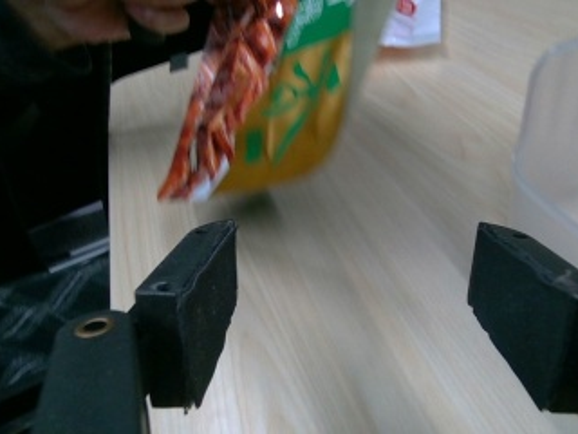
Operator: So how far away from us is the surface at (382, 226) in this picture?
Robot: 22.6 cm
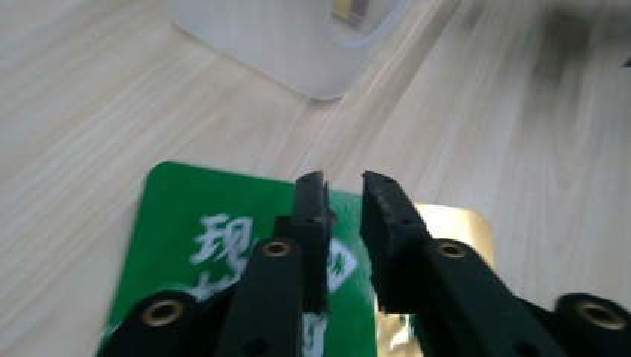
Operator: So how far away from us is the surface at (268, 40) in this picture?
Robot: 16.6 cm
